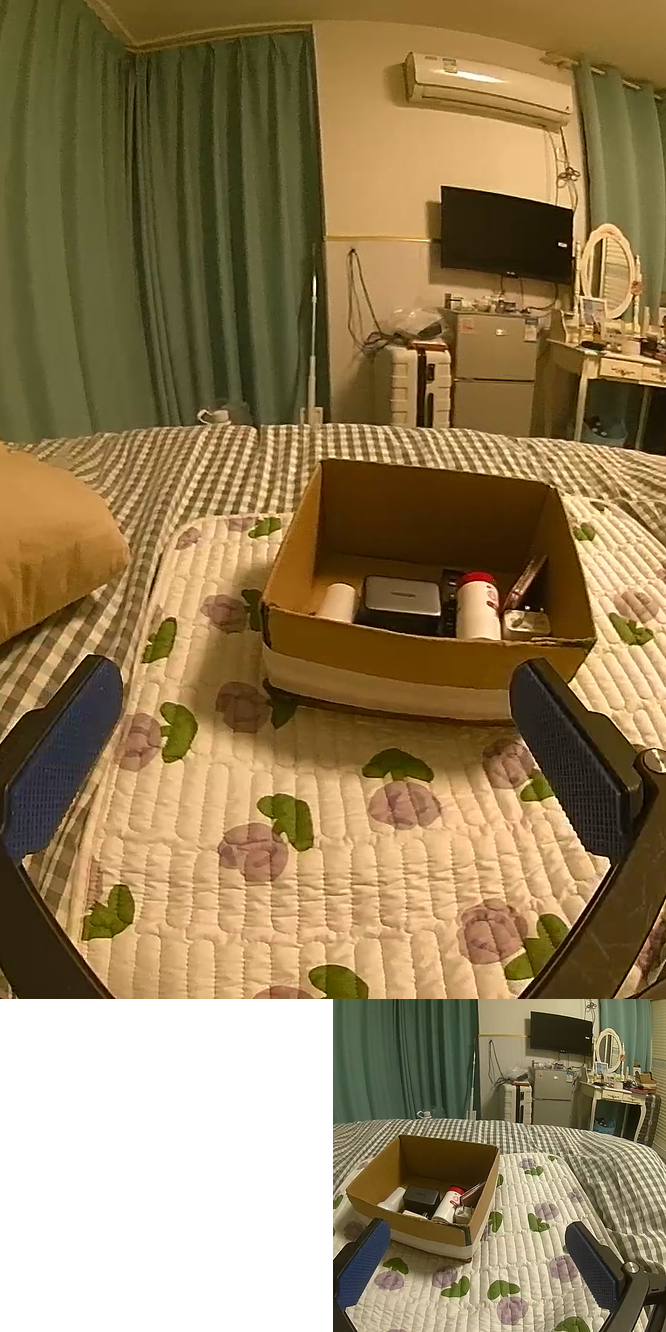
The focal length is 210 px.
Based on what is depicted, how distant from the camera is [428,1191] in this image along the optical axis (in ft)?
1.28

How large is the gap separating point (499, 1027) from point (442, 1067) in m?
0.80

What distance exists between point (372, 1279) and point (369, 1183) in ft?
0.58

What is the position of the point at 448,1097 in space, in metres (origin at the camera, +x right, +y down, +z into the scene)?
(-0.590, -0.801, 2.328)

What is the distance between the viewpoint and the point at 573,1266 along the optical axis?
277mm

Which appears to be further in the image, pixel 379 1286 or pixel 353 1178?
pixel 353 1178

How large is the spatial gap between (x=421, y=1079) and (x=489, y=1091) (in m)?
0.83

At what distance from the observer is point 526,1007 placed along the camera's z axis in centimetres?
184.5

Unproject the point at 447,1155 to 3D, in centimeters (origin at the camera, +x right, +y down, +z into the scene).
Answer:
(-10.8, -2.0, 42.6)

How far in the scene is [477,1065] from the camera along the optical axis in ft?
7.13

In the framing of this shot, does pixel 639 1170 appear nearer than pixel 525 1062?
Yes

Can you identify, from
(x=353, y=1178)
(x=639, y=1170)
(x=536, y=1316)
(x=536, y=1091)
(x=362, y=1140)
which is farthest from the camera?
(x=536, y=1091)

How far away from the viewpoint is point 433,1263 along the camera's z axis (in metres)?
0.31

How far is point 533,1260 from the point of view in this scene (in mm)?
303

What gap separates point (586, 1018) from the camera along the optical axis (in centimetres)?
188.3

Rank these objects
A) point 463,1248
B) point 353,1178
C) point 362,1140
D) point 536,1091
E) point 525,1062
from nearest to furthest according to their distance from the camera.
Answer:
point 463,1248
point 353,1178
point 362,1140
point 536,1091
point 525,1062

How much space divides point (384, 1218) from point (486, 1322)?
8.22 inches

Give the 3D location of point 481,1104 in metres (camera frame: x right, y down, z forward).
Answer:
(-0.200, -0.712, 2.384)

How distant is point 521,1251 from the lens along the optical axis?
31.8 cm

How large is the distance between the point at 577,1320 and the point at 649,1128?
8.558 ft

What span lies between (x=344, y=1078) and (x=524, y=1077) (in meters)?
1.58

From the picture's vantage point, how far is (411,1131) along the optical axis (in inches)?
25.83

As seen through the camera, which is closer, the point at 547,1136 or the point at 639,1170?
the point at 639,1170
